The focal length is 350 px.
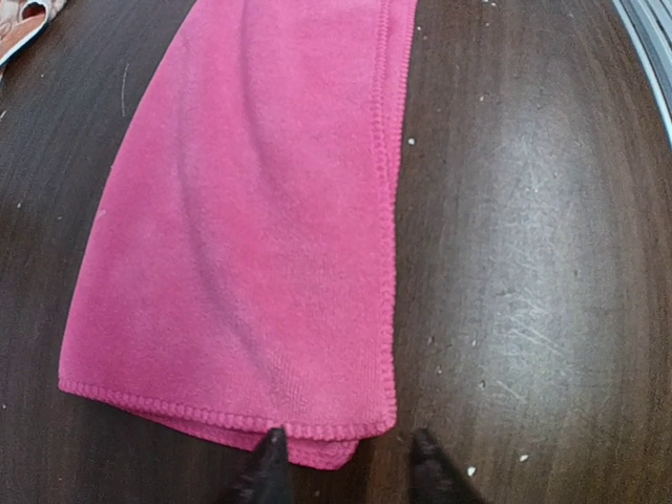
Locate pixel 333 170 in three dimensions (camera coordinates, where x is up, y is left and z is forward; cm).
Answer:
(3.7, 0.5, 14.0)

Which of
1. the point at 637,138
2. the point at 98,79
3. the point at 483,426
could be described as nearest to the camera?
the point at 483,426

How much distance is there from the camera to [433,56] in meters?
0.168

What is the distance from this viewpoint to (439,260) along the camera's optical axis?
13.7 cm

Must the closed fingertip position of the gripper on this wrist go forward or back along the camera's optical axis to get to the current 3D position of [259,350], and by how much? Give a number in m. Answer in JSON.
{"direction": "forward", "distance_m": 0.027}

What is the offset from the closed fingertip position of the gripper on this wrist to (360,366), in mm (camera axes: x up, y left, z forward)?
(17, -4, 26)

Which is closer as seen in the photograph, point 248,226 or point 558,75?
point 248,226

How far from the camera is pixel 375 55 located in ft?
0.524

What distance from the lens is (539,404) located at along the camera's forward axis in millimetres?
119

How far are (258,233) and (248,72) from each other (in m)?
0.091

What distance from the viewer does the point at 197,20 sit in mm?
176

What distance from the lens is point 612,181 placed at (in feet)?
0.465

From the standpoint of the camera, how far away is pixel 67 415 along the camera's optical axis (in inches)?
5.03

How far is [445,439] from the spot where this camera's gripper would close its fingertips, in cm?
4.7

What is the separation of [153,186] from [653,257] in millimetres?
246

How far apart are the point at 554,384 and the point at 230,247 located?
141 millimetres

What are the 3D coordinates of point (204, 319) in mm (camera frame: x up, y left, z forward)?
(-22, 54, 127)

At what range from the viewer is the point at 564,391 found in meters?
0.119

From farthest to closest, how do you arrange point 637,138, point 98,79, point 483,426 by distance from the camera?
point 98,79 → point 637,138 → point 483,426

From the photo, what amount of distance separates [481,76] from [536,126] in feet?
0.133

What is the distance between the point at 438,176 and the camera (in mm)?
147

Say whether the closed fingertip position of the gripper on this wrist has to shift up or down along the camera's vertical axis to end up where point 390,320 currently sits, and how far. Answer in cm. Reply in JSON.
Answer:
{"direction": "up", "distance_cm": 3.2}

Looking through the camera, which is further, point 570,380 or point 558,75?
point 558,75

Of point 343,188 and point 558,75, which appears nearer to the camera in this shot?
point 343,188

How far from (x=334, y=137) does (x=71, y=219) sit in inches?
6.00

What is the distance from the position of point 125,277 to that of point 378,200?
0.115m

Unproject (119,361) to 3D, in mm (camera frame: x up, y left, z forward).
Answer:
(-41, 94, 123)
